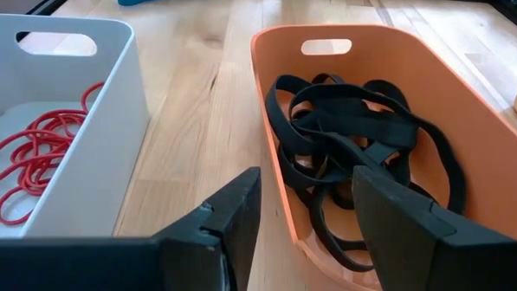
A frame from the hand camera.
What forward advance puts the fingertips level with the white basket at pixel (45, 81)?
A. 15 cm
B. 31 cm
A
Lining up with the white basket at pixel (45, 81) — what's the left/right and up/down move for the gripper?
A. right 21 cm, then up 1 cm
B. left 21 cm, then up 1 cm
B
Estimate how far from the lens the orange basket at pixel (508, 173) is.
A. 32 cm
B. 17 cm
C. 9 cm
B
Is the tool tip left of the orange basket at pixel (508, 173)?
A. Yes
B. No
A
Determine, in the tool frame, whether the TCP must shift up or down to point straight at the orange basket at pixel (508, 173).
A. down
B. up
A
